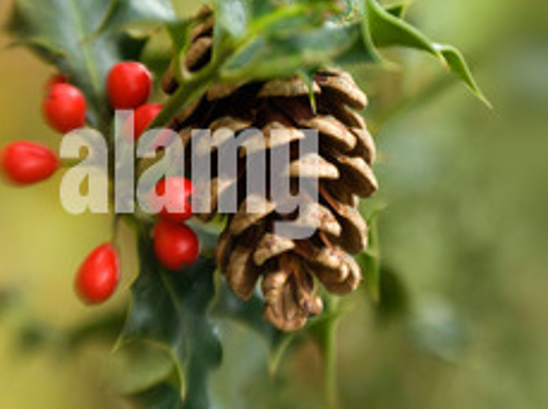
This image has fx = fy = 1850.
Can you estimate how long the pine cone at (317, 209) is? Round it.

0.05 m.

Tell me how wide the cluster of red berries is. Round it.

0.04 m.

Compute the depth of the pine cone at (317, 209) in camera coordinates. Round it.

0.29 m.

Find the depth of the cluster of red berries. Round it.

0.29 m.

